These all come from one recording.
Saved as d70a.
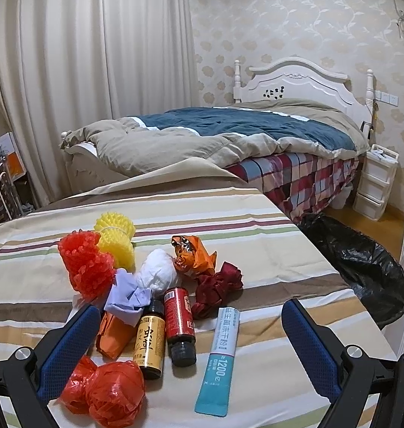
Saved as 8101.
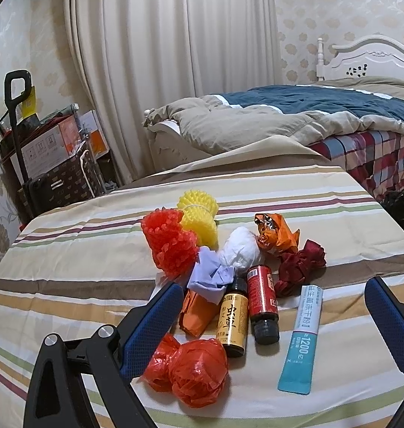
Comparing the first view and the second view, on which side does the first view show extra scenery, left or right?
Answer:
right
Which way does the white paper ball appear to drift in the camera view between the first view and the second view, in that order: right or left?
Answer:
right
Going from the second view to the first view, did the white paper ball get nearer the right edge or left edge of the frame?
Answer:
left edge
